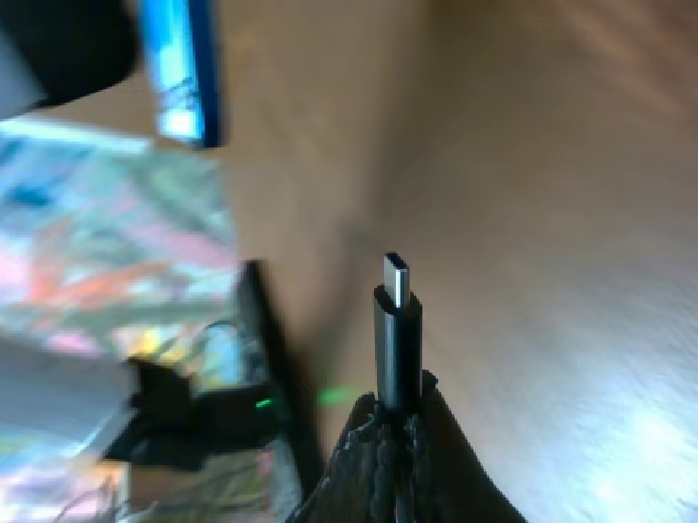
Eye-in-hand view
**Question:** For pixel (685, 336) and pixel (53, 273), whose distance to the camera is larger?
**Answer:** pixel (53, 273)

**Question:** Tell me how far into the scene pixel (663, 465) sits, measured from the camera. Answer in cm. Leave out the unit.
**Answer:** 18.4

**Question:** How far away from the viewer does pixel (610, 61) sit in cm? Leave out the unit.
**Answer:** 21.8

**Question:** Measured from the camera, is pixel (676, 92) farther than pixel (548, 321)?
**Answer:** No.

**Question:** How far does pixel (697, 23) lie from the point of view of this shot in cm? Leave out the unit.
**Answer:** 18.5

